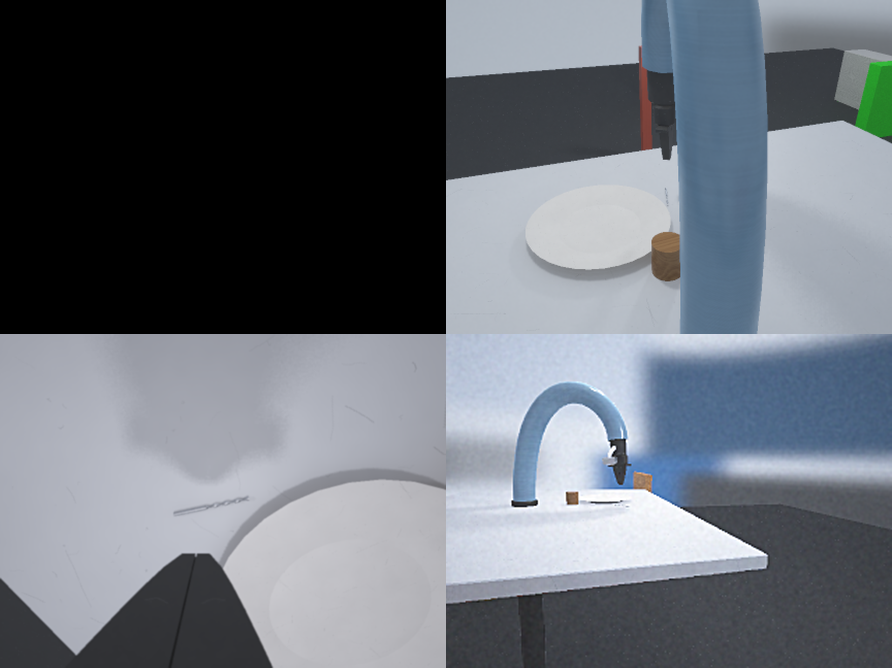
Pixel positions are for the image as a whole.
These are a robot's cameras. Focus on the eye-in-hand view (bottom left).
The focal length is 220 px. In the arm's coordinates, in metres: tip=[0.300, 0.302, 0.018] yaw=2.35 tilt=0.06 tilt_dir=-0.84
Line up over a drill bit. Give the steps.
Drill bit: pixel (206, 507)
Going straight down, the gripper lands at: (214, 505)
Gap right in the image ≈ -0.006 m
Gap up in the image ≈ -0.001 m
Image right, in the arm's axes = (cos(yaw), sin(yaw)) = (cos(2.35), sin(2.35)) = (-0.703, 0.711)
Image up, in the arm's axes = (-sin(yaw), cos(yaw)) = (-0.711, -0.703)
Move = gap right × image right + gap up × image up = -0.006 × (-0.703, 0.711) + (-0.001) × (-0.711, -0.703) = (0.005, -0.004) m
Target = tip + move = (0.300, 0.302) + (0.005, -0.004) = (0.305, 0.298) m
Distance to move = √(0.005² + (-0.004)²) = 0.006 m
Lined up before the move (within 0.02 m)? 0.006 < 0.02, so yes
